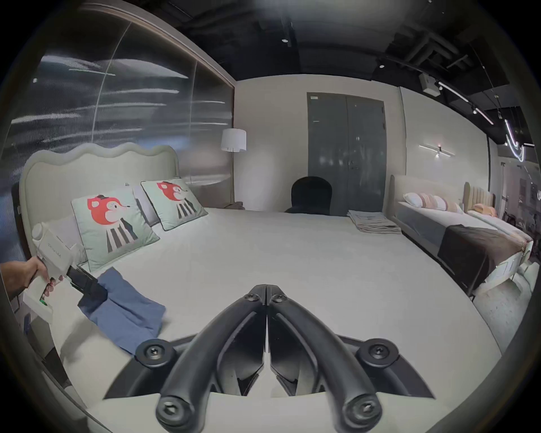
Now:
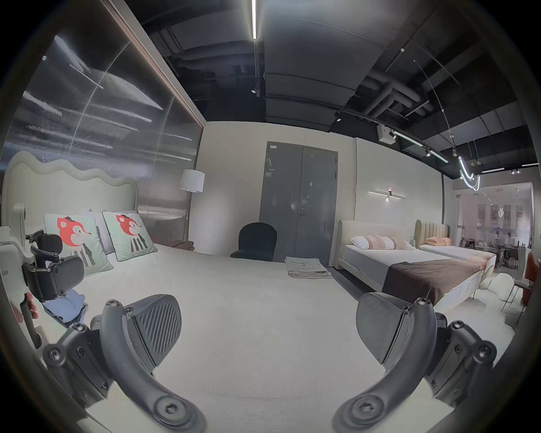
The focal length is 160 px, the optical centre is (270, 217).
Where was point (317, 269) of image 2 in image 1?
[385, 224]
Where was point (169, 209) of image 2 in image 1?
[211, 174]
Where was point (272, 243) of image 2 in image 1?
[327, 197]
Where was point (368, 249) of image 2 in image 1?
[422, 207]
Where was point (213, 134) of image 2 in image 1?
[246, 93]
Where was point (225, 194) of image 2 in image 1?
[270, 151]
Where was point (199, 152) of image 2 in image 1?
[234, 114]
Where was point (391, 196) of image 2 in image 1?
[441, 152]
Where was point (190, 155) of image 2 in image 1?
[225, 119]
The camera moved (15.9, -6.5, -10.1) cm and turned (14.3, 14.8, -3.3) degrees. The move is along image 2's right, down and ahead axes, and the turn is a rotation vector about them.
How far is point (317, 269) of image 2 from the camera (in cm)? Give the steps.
In image 1: (385, 224)
Lens distortion: too large to triangulate
Estimated depth ≈ 107.0 cm
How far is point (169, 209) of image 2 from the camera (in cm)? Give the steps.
In image 1: (211, 174)
Lens distortion: too large to triangulate
Estimated depth ≈ 213.7 cm
